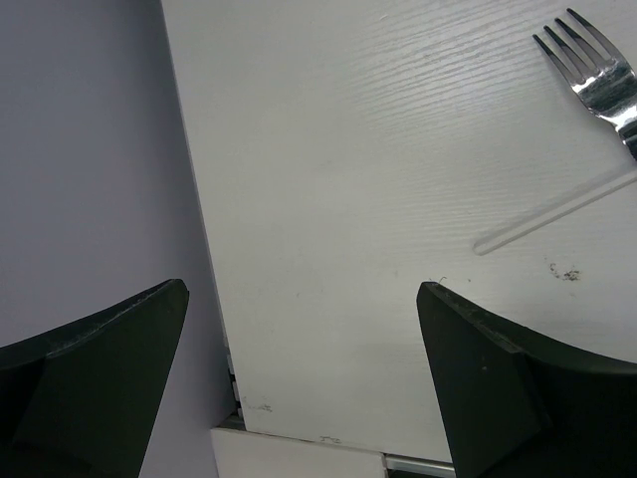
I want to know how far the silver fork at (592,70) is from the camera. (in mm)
I'd estimate 211 mm.
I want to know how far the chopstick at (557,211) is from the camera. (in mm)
I'd estimate 232 mm.
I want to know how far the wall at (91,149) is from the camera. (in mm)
I'd estimate 316 mm.
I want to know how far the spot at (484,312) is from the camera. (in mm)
I'd estimate 107 mm.
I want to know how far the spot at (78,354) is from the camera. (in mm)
I'd estimate 83 mm.
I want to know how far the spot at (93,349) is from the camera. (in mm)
I'd estimate 88 mm.
